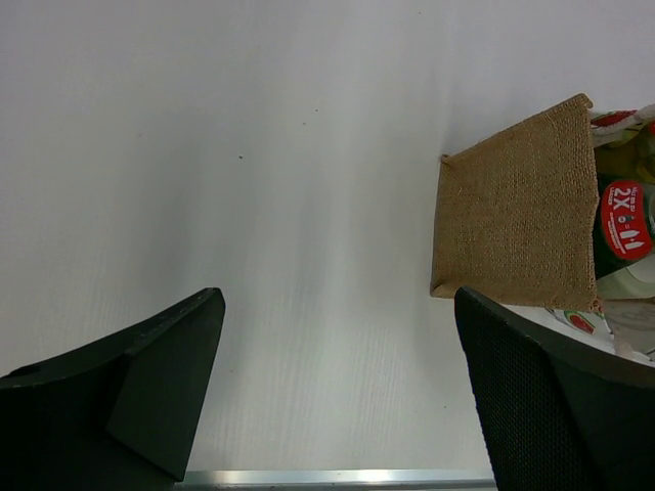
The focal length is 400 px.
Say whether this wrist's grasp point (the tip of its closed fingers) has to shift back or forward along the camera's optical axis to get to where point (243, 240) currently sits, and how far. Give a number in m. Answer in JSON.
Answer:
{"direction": "forward", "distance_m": 0.187}

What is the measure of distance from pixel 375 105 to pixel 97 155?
24.3 centimetres

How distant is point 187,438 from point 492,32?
471 mm

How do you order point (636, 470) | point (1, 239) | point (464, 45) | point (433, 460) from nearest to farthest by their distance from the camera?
point (636, 470), point (1, 239), point (433, 460), point (464, 45)

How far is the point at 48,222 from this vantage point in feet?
0.978

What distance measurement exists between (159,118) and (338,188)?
0.527 ft

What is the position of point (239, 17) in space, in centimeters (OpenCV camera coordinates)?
(-8.2, -20.1, 34.9)

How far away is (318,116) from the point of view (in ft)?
1.190

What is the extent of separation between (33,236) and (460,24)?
1.435 feet

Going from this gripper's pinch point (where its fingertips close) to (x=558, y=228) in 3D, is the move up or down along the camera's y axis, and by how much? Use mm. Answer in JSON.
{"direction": "up", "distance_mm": 31}

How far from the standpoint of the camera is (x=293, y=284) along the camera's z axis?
0.346 metres

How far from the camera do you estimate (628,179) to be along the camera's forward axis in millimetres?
254

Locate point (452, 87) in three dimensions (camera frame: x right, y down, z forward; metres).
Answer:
(0.122, -0.162, 0.405)

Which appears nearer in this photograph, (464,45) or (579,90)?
(464,45)

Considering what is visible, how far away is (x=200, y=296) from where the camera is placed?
0.135 m

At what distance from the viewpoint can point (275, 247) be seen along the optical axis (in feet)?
1.128

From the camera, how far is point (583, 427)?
0.226 feet

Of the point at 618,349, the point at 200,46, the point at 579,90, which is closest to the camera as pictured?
the point at 618,349

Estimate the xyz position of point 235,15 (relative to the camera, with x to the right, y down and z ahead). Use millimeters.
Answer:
(-85, -203, 348)

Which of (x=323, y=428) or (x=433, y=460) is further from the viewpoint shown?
(x=433, y=460)

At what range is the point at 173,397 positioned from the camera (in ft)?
0.353

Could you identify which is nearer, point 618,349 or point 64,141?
point 618,349

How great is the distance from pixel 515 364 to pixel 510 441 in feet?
0.069

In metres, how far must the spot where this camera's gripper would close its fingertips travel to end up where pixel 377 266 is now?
0.223

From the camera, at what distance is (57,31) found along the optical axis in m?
0.309

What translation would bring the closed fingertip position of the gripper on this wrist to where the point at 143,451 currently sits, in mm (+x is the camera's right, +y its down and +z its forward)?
(-45, 29, -57)

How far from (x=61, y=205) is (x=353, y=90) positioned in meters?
0.264
